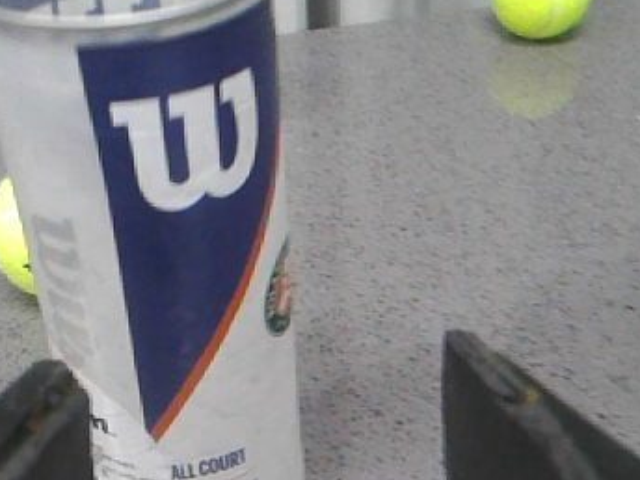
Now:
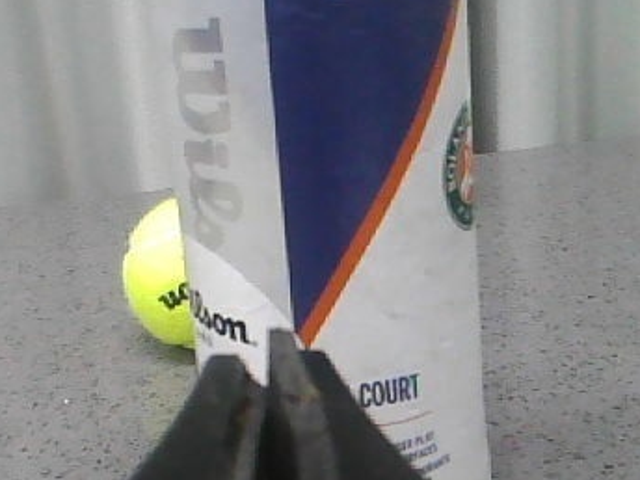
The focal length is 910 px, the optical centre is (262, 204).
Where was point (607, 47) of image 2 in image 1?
out of view
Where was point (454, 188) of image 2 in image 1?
[273, 313]
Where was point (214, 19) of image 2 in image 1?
[67, 219]
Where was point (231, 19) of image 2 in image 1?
[82, 222]
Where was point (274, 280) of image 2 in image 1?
[128, 398]
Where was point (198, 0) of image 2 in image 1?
[51, 203]
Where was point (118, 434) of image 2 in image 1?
out of view
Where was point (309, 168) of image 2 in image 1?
[154, 327]
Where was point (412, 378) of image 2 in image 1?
[239, 451]
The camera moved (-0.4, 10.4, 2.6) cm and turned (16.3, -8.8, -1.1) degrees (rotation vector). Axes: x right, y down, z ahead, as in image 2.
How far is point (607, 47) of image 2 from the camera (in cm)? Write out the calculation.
Match in image 1: out of view, so can't triangulate
Estimated depth ≈ 68.7 cm
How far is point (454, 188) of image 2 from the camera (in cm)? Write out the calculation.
Match in image 1: (273, 313)
Lens distortion: small
With the camera's turn undone = (273, 313) rotated by (-16.3, 8.8, 1.1) degrees = (417, 599)
Parallax in y = 599 − 188 = 411 px
Pixels from centre = 599 − 204 = 395 px
Depth = (focal length × move down − pixels from centre × move ahead) / parallax = (910 × 10.4 − 395 × 2.6) / 411 = (9464 − 1027) / 411 = 8437 / 411 = 20.5 cm
